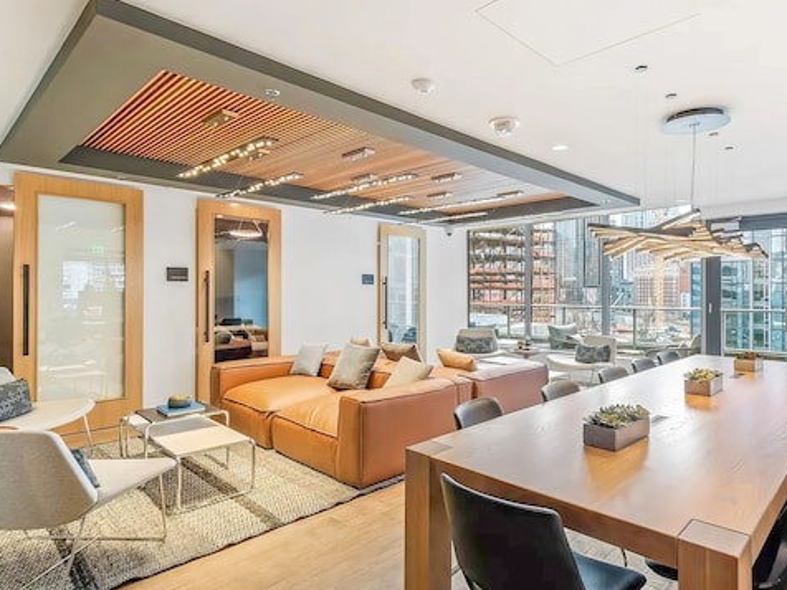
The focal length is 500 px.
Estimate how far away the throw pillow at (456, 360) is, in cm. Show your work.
Opposite edges: (436, 356), (477, 364)
True span: about 39.7 cm
Span in pixels = sqrt((477 - 436)^2 + (364 - 356)^2) = 42 px
Depth = focal length * true span / span in pixels = 500 * 39.7 / 42 = 472.6 cm
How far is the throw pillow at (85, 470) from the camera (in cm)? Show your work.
Opposite edges: (74, 448), (99, 487)
True span: about 22.9 cm
Span in pixels = sqrt((99 - 74)^2 + (487 - 448)^2) = 46 px
Depth = focal length * true span / span in pixels = 500 * 22.9 / 46 = 248.9 cm
